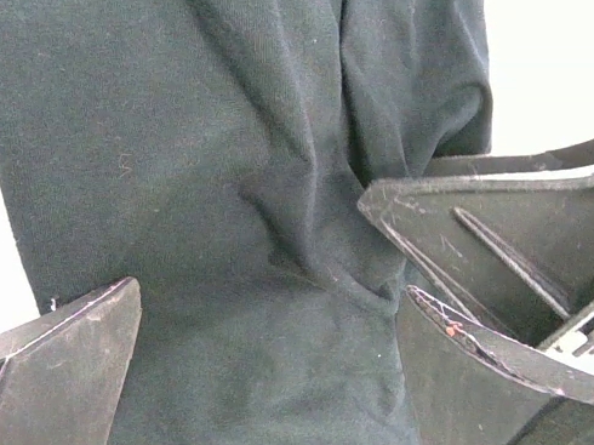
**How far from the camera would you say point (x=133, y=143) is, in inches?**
I'd estimate 5.3 in.

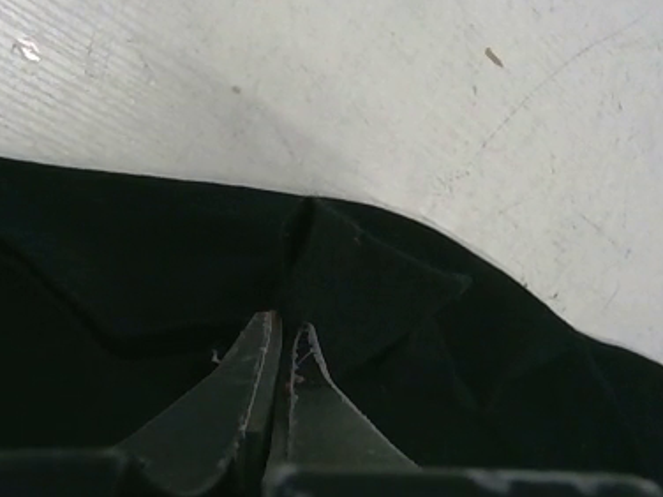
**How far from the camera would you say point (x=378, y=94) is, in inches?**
I'd estimate 11.1 in.

